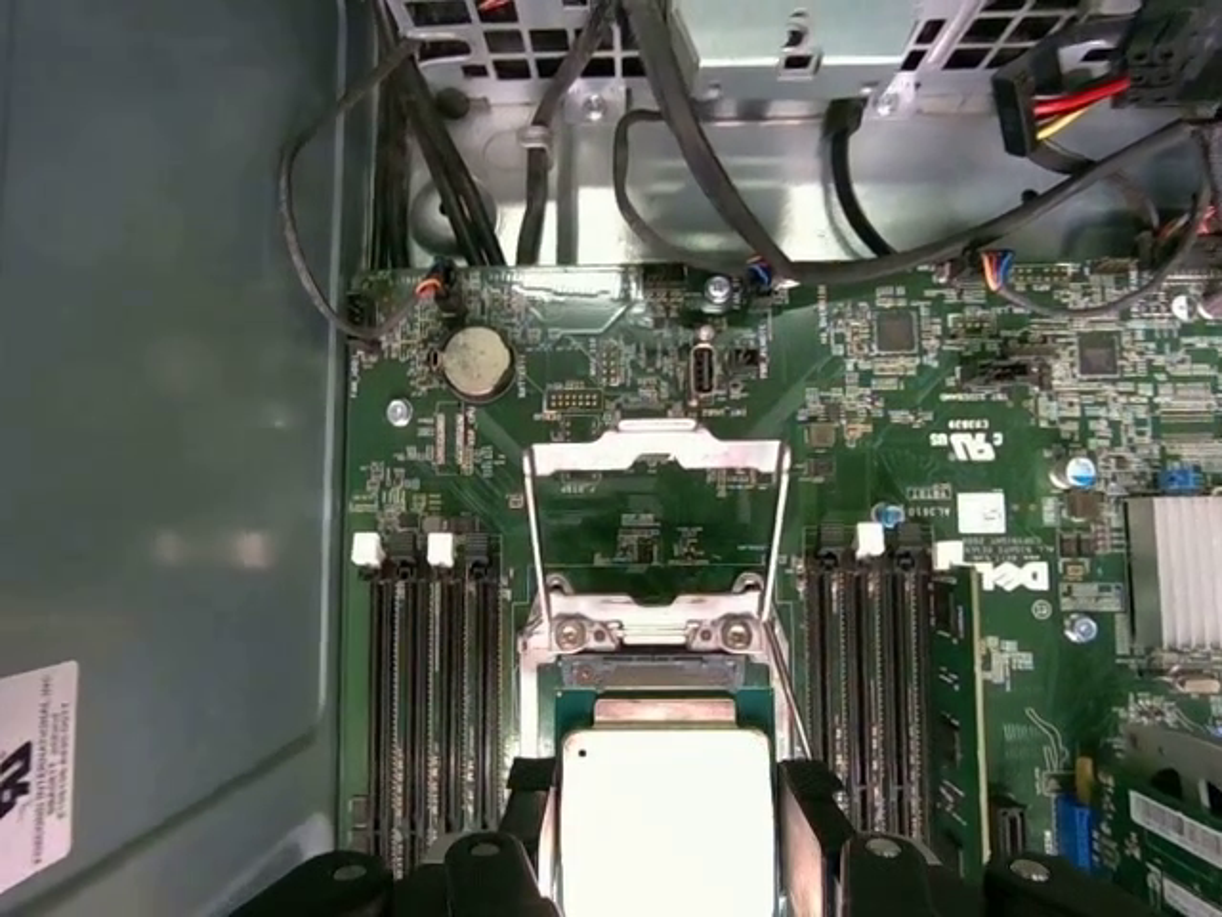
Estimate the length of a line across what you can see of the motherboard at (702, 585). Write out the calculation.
Physical size ≈ 23.0 cm
Endpoints: (344, 579), (1174, 593)
Size in the image = sqrt((1174 - 344)^2 + (593 - 579)^2) = 830 px
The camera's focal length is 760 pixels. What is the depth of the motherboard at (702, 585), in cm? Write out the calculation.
Distance = focal length * physical size / size in the image = 760 * 23.0 / 830 = 21.1 cm
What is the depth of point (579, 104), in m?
0.24
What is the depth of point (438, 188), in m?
0.24
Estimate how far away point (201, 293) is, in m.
0.16
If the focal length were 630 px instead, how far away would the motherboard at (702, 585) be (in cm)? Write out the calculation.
Distance = focal length * physical size / size in the image = 630 * 23.0 / 830 = 17.5 cm
